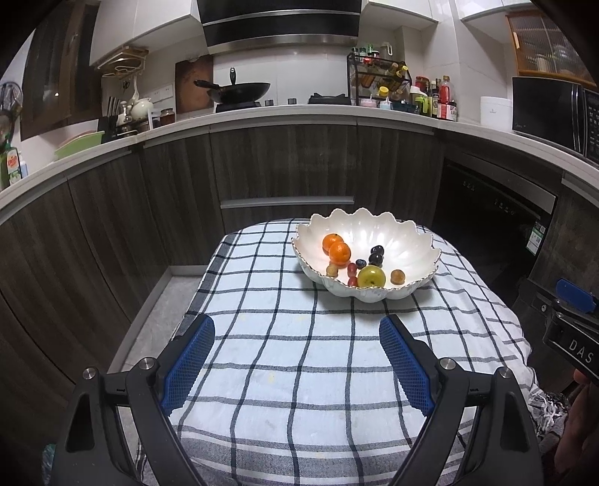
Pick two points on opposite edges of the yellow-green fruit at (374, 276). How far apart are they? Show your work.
Physical span ≈ 4.6 cm
Opposite edges: (357, 276), (385, 276)
Span in the image = 385 - 357 = 28 px
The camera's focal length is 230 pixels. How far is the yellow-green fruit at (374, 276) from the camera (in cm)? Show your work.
Depth = focal length * physical span / span in the image = 230 * 4.6 / 28 = 37.8 cm
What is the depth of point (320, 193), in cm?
93.8
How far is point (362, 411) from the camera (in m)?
0.208
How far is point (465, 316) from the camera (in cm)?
30.5
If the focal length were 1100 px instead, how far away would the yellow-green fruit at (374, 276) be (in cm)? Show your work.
Depth = focal length * physical span / span in the image = 1100 * 4.6 / 28 = 180.7 cm
